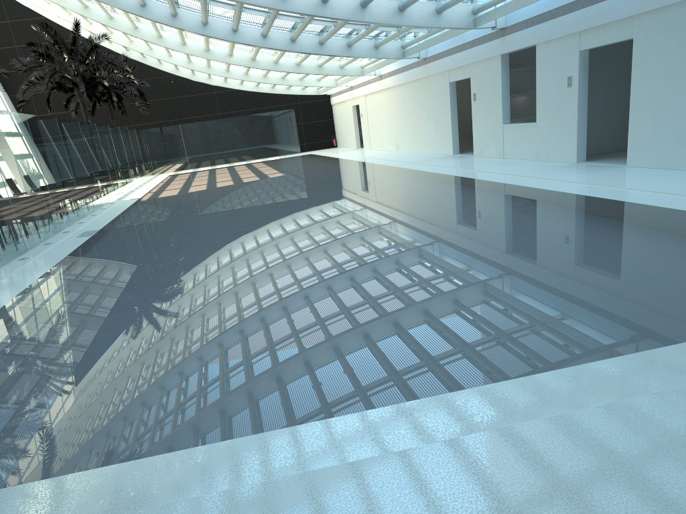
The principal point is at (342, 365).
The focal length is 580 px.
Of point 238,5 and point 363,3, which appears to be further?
point 238,5

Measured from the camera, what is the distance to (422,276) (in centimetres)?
615

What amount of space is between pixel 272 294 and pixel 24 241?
7.86 m

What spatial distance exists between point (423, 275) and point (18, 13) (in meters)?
37.9

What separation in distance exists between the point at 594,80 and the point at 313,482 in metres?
14.3

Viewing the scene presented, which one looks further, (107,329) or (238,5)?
(238,5)

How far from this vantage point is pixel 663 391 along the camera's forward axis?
314 centimetres

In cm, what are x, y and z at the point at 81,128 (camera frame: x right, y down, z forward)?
(-833, -757, 1859)

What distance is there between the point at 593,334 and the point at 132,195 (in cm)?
2225

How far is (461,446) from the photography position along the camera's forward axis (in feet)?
9.53

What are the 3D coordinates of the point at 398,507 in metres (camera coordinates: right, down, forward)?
(0.24, 0.61, 2.52)

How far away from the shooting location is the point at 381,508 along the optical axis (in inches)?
99.8

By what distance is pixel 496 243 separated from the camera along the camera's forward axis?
7.07 m

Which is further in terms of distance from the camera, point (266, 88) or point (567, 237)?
point (266, 88)

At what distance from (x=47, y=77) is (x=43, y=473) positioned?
25.5 metres

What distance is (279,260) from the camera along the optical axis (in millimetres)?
7844

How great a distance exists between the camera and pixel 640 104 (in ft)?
35.6

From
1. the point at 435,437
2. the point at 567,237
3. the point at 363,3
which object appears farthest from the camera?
the point at 363,3

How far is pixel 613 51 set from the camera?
13.5 meters

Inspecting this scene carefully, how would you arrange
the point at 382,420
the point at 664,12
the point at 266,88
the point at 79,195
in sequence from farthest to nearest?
1. the point at 266,88
2. the point at 79,195
3. the point at 664,12
4. the point at 382,420

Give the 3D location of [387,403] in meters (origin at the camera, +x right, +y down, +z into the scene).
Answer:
(0.27, 0.23, 3.54)

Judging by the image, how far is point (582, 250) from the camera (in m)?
6.25

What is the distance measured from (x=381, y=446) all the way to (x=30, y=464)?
2078mm
